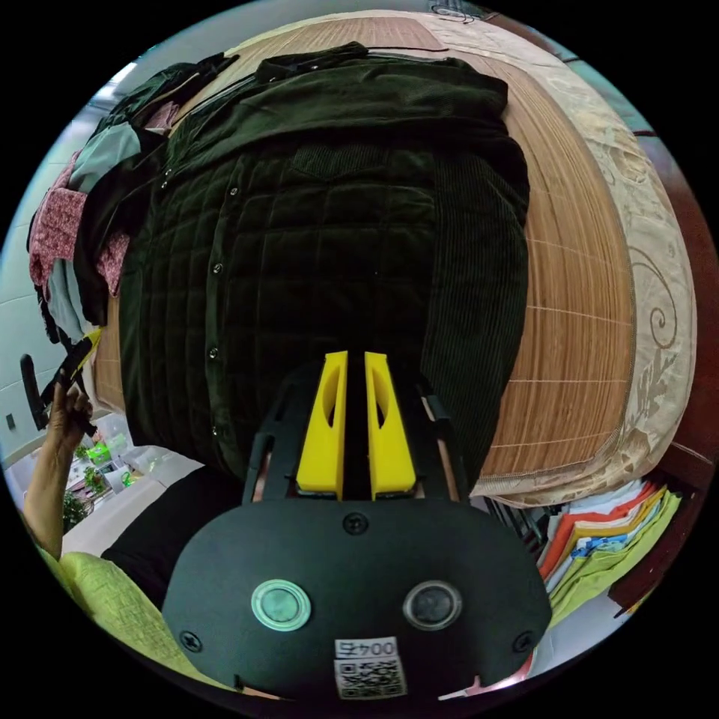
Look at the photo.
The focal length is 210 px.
camera depth of the spot at pixel (437, 241) (cm): 15
the spot at pixel (491, 344) depth value (cm): 14
true distance the spot at pixel (437, 241) to the spot at pixel (317, 339) (cm): 13
